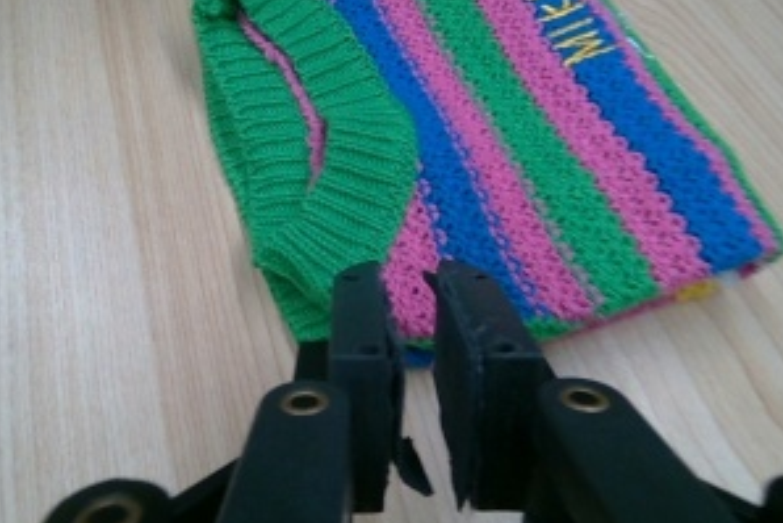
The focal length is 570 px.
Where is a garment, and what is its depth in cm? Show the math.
Location: (453, 119)
Endpoints: (216, 148), (729, 148)
Size in pixels = 729 - 216 = 513 px
Physical size: about 14.1 cm
Depth = focal length * physical size / size in pixels = 570 * 14.1 / 513 = 15.7 cm
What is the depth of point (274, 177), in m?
0.147
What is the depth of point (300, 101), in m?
0.163
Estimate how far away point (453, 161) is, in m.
0.154
